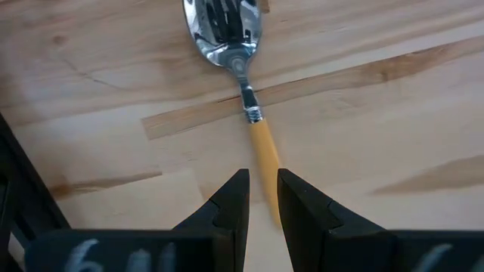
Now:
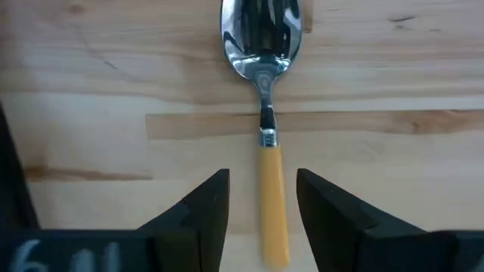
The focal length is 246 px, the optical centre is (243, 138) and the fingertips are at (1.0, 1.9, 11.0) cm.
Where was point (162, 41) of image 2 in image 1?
[140, 51]
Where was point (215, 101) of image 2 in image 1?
[200, 93]
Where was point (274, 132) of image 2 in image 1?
[258, 108]
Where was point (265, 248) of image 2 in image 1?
[275, 212]
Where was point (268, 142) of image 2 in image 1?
[254, 118]
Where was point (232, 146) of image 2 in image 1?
[224, 128]
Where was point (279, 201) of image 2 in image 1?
[277, 167]
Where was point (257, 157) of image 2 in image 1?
[249, 133]
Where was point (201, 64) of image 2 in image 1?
[180, 63]
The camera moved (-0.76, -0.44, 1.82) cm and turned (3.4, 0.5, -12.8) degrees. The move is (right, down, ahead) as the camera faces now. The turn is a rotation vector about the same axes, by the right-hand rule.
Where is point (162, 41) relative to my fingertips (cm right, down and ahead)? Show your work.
Same point in image 1: (140, 51)
Lens distortion: small
With the camera's turn undone = (140, 51) rotated by (-3.4, -0.5, 12.8) degrees = (160, 46)
Shift in y = 46 - 41 = 5 px, too small to triangulate
Depth by eye ≈ 14.1 cm
Right of the camera = (x - centre x) · depth / focal length = (162 - 243) · 14.1 / 246 = -4.6 cm
Down from the camera = (y - centre y) · depth / focal length = (41 - 138) · 14.1 / 246 = -5.6 cm
Offset = (right, down, depth) - fingertips = (-4.6, -5.6, 14.1) - (1.0, 1.9, 11.0) = (-5.6, -7.5, 3.1) cm
Between the fingers? no
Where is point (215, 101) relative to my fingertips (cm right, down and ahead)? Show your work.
Same point in image 1: (200, 93)
Lens distortion: small
With the camera's turn undone = (200, 93) rotated by (-3.4, -0.5, 12.8) degrees = (208, 99)
Shift in x = 208 - 215 = -7 px, too small to triangulate
Depth by eye ≈ 15.4 cm
Right of the camera = (x - centre x) · depth / focal length = (215 - 243) · 15.4 / 246 = -1.8 cm
Down from the camera = (y - centre y) · depth / focal length = (101 - 138) · 15.4 / 246 = -2.3 cm
Offset = (right, down, depth) - fingertips = (-1.8, -2.3, 15.4) - (1.0, 1.9, 11.0) = (-2.8, -4.2, 4.4) cm
Between the fingers? no
